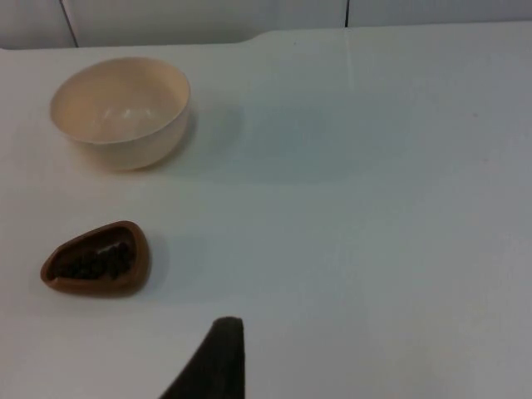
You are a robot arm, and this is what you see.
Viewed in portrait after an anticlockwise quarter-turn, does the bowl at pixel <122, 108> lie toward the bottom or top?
Bottom

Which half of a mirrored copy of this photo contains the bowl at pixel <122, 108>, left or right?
Right

